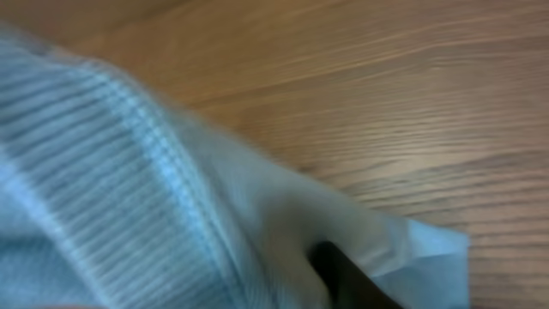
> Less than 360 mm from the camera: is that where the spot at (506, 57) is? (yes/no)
yes
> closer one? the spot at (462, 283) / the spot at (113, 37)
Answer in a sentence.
Of the spot at (462, 283) and the spot at (113, 37), the one in front from the camera's view is the spot at (462, 283).
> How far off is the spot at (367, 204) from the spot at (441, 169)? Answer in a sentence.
Measured point to point, the spot at (441, 169) and the spot at (367, 204) are 66 mm apart.
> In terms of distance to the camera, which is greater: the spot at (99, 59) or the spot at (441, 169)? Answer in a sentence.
Checking the spot at (99, 59) against the spot at (441, 169), the farther from the camera turns out to be the spot at (99, 59).
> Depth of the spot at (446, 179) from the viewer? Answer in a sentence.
From where the picture was taken, the spot at (446, 179) is about 224 mm away.
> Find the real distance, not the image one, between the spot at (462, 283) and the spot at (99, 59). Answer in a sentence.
The spot at (462, 283) and the spot at (99, 59) sit about 545 mm from each other.
